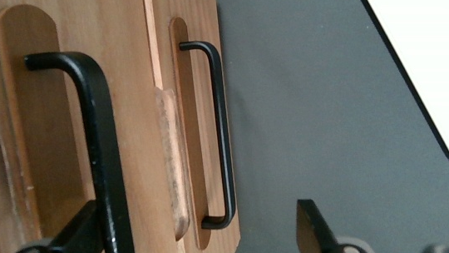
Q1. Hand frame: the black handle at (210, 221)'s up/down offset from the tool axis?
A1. 7.9 centimetres down

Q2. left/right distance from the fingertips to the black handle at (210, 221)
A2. 0.1 centimetres to the right

